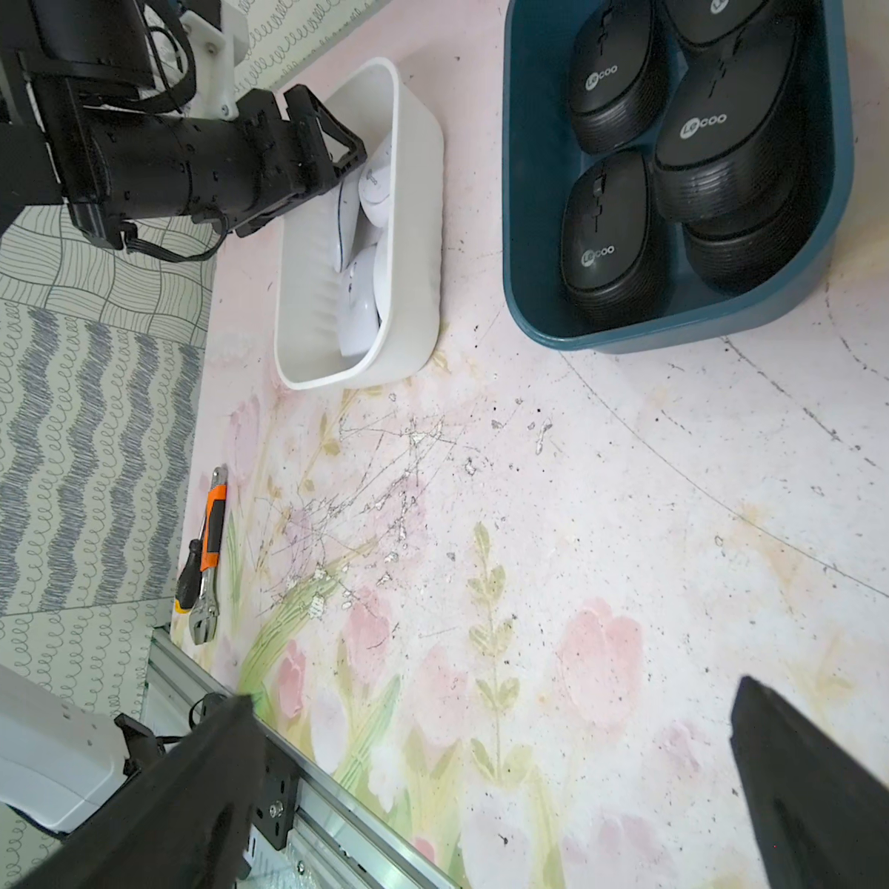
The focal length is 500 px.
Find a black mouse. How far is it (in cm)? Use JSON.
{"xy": [621, 53], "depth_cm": 29.1}
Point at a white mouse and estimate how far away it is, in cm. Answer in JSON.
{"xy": [359, 325], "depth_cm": 44.5}
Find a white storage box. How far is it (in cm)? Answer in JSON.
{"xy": [374, 103], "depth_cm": 42.6}
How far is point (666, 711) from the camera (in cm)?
26.7
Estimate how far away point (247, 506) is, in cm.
59.1
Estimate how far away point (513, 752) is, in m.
0.325
